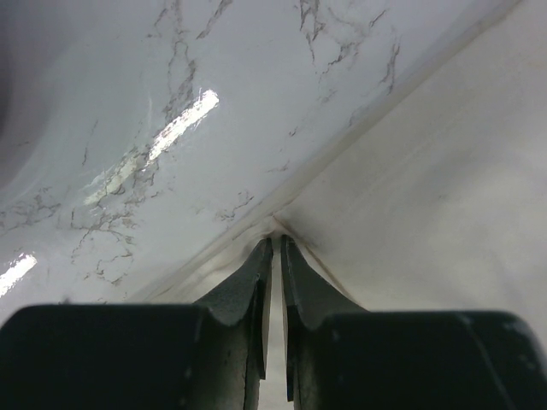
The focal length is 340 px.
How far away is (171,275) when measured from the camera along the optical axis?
16.1 centimetres

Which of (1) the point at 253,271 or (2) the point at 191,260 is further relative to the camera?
(2) the point at 191,260

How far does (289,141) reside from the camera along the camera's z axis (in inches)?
5.68

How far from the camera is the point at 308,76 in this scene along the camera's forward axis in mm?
137

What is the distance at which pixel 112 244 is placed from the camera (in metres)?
0.16

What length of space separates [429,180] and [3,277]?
20.6 cm

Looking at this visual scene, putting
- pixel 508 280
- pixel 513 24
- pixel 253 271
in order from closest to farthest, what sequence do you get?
pixel 253 271 < pixel 513 24 < pixel 508 280

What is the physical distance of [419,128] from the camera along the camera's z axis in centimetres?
14.3

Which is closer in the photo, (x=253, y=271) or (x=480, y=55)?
(x=253, y=271)

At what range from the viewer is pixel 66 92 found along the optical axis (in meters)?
0.14

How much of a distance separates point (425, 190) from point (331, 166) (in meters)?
0.04

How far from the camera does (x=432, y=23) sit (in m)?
0.13

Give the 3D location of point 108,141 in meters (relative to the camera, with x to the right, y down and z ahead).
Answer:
(-0.073, -0.028, 0.144)

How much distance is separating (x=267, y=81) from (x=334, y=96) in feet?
0.09

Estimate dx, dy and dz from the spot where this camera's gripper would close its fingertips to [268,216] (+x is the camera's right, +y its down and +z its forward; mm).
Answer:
(-3, -14, 4)

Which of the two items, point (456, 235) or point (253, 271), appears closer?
point (253, 271)

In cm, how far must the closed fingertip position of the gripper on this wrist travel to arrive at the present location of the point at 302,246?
1.5

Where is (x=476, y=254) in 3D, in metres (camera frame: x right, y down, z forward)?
(0.095, 0.023, 0.159)

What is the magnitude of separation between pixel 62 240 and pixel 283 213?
104 mm

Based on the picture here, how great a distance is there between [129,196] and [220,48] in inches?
2.98

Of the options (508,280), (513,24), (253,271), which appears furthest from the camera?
(508,280)

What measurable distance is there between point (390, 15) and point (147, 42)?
97mm

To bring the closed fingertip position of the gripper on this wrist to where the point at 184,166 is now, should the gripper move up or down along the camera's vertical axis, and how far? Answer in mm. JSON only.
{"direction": "up", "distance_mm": 36}

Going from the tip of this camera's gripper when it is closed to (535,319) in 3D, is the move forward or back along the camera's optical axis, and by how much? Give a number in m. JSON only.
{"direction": "forward", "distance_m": 0.019}

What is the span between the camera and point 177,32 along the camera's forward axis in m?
0.13

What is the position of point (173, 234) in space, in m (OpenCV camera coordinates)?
(-0.049, 0.013, 0.155)

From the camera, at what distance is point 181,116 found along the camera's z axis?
0.463 feet
